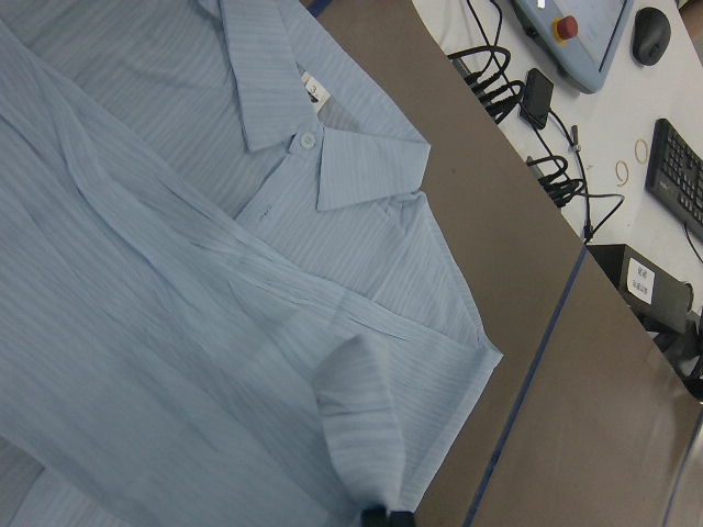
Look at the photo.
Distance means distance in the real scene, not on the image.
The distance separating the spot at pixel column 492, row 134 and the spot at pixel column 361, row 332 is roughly 0.25 meters.
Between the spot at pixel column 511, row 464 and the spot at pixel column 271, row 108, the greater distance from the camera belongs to the spot at pixel column 511, row 464.
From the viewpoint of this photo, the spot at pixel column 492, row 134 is 0.51 meters away.
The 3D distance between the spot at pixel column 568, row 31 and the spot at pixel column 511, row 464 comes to 0.56 meters.
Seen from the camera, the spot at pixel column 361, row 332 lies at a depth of 0.41 meters.
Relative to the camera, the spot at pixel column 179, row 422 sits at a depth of 0.32 meters.
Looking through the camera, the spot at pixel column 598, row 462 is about 0.61 meters away.
